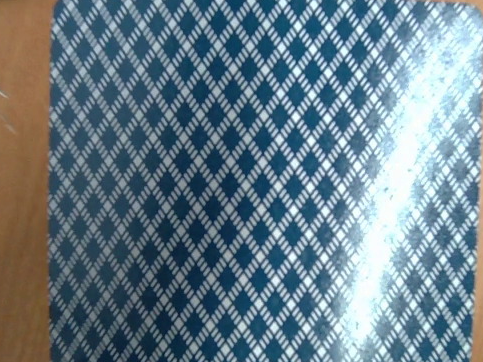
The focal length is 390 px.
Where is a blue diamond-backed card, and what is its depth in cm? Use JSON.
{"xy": [264, 150], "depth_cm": 5.1}
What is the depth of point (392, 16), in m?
0.05
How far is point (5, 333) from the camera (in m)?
0.15
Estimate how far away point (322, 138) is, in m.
0.05
